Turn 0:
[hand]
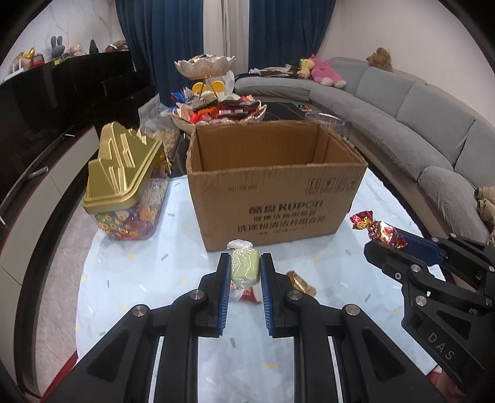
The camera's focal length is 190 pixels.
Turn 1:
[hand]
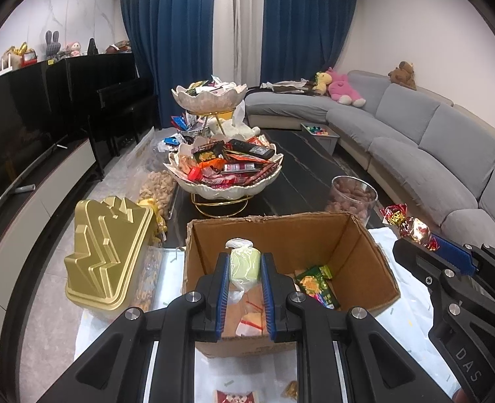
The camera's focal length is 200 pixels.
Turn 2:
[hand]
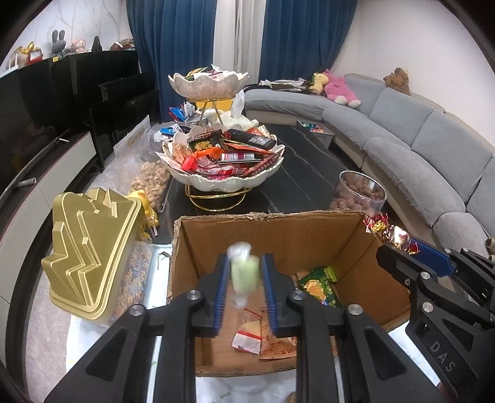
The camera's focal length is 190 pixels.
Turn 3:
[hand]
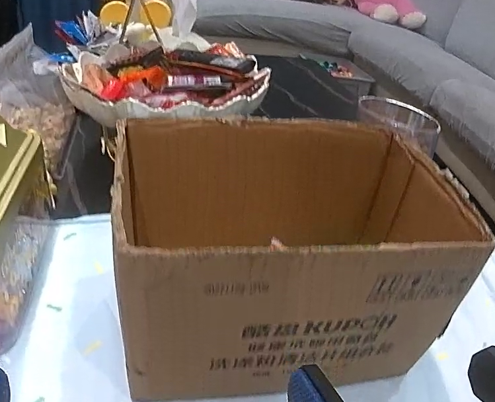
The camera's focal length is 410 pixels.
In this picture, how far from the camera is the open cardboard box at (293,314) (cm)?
Seen from the camera, the open cardboard box at (293,314) lies at a depth of 22.0 cm.
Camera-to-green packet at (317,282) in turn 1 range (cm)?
Relative to the camera, the green packet at (317,282) in turn 1 sits at a depth of 30.4 cm.
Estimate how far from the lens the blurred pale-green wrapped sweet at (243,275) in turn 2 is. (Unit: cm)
Along the camera's viewing axis, the blurred pale-green wrapped sweet at (243,275) in turn 2 is 11.3 cm out.
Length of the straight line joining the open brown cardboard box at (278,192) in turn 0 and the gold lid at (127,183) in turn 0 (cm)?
The real-world distance between the open brown cardboard box at (278,192) in turn 0 and the gold lid at (127,183) in turn 0 is approximately 22.7 cm.
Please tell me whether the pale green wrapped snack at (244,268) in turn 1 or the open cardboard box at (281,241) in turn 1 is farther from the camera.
As for the pale green wrapped snack at (244,268) in turn 1 and the open cardboard box at (281,241) in turn 1, the farther away is the open cardboard box.
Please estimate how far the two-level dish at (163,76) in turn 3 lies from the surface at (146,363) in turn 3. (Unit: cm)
Taking depth into account, the two-level dish at (163,76) in turn 3 and the surface at (146,363) in turn 3 are 36.5 cm apart.
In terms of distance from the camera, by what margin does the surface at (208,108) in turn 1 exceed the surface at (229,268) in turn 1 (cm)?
Along the optical axis, the surface at (208,108) in turn 1 is offset behind the surface at (229,268) in turn 1 by 32.2 cm.
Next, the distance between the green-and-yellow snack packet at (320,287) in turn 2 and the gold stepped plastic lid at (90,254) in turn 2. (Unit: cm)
As the crow flies, the green-and-yellow snack packet at (320,287) in turn 2 to the gold stepped plastic lid at (90,254) in turn 2 is 32.0 cm.
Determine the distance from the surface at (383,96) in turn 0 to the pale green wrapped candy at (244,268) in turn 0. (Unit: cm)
Straight-line distance, the surface at (383,96) in turn 0 to the pale green wrapped candy at (244,268) in turn 0: 207.7 cm.
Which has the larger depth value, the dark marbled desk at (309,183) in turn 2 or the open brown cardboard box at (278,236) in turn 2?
From the camera's viewpoint, the farther of the dark marbled desk at (309,183) in turn 2 and the open brown cardboard box at (278,236) in turn 2 is the dark marbled desk.
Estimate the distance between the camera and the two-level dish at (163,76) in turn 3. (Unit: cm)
Looking through the camera, the two-level dish at (163,76) in turn 3 is about 48.4 cm away.
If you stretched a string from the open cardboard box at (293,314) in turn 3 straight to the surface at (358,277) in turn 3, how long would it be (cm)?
The surface at (358,277) in turn 3 lies at a distance from the open cardboard box at (293,314) in turn 3 of about 4.2 cm.
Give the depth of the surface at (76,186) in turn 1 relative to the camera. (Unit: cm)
Seen from the camera, the surface at (76,186) in turn 1 lies at a depth of 103.8 cm.
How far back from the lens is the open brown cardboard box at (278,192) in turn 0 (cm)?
The open brown cardboard box at (278,192) in turn 0 has a depth from the camera of 22.5 cm.
